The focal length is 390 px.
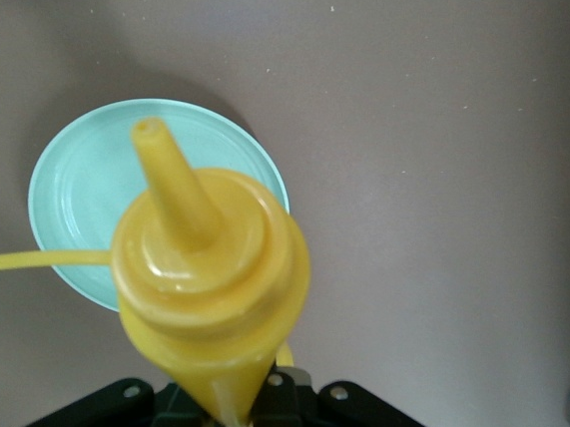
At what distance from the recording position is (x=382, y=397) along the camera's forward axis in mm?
512

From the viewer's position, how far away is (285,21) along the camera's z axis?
27.2cm

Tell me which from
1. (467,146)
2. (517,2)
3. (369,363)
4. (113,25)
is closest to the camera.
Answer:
(113,25)

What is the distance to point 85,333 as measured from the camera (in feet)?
1.247

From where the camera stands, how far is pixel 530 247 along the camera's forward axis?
420 mm

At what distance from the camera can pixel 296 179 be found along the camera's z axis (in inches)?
13.17

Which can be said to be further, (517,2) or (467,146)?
(467,146)

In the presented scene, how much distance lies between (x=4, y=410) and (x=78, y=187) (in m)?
0.304

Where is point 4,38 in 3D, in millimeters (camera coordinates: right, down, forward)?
(-186, -116, 248)

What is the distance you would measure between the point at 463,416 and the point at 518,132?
43.4 cm

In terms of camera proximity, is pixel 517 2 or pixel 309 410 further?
pixel 517 2

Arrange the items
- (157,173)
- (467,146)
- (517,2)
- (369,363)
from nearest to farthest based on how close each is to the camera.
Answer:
(157,173)
(517,2)
(467,146)
(369,363)

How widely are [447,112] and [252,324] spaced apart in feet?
0.984

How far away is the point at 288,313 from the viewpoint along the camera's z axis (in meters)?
0.097

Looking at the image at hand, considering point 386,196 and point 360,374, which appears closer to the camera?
point 386,196

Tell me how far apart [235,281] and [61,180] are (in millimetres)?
259

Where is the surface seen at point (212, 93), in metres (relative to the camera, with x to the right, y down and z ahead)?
(-0.055, -0.090, 0.287)

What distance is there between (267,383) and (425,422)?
21.65 inches

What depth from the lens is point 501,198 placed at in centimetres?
38.0

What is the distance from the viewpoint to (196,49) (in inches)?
10.64

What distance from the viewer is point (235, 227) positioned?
87 mm

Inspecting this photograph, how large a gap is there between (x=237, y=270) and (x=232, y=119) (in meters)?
0.234

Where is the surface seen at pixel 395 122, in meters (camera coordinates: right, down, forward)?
(0.092, -0.076, 0.324)
